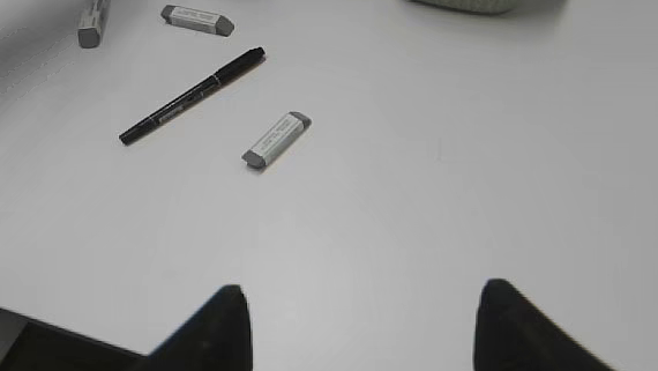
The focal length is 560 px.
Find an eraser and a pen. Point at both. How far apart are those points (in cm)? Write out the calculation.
Eraser: at (191, 19), depth ≈ 50.5 cm
Pen: at (252, 57), depth ≈ 48.2 cm
Difference across the image ≈ 7.1 cm
Depth difference = 50.5 − 48.2 = 2.3 cm
Straight-line distance = √(difference across the image² + depth difference²) = √(7.1² + 2.3²) = 7.5 cm
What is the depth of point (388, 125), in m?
0.448
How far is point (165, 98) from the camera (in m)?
0.468
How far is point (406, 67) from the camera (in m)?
0.481
